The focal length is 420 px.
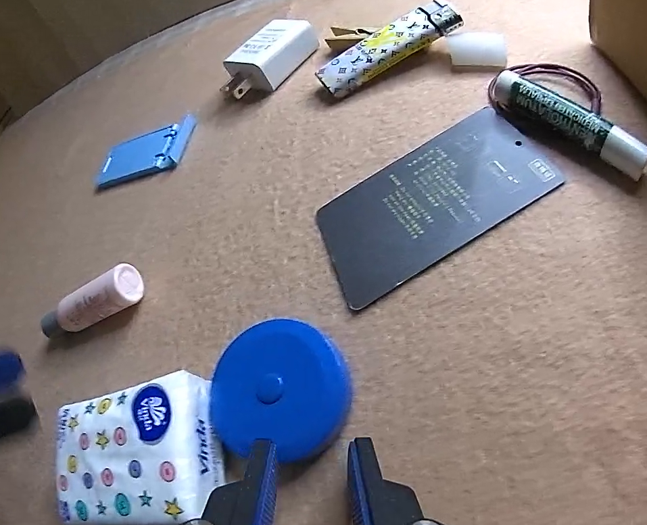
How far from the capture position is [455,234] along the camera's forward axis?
0.480 feet

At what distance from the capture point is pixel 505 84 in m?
0.15

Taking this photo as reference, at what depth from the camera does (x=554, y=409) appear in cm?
10.9

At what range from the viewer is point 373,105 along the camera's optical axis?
19.4 centimetres

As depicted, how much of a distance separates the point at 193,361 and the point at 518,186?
0.15 meters

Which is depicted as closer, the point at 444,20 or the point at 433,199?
the point at 433,199

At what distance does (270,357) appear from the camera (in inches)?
4.91

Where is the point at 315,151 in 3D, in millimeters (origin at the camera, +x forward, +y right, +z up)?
(191, -4, 52)

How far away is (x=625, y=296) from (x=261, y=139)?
0.587 ft

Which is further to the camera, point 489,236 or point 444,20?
point 444,20

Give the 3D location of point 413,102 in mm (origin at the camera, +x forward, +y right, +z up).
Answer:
(186, 42, 77)

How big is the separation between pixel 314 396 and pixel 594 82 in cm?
19.3

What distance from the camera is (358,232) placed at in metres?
0.16

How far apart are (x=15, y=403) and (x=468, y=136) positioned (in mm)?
202

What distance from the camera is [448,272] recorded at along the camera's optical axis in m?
0.14

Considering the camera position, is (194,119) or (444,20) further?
(194,119)

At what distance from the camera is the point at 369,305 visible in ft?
0.48

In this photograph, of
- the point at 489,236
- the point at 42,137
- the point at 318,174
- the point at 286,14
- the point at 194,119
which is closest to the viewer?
the point at 489,236

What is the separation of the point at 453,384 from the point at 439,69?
0.509 feet

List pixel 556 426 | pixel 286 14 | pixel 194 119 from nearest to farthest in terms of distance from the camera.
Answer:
pixel 556 426
pixel 194 119
pixel 286 14

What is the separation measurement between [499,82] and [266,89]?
0.423 feet

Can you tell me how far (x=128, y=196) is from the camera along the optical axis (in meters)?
0.23

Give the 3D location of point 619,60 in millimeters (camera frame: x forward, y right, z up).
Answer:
(153, 145, 110)
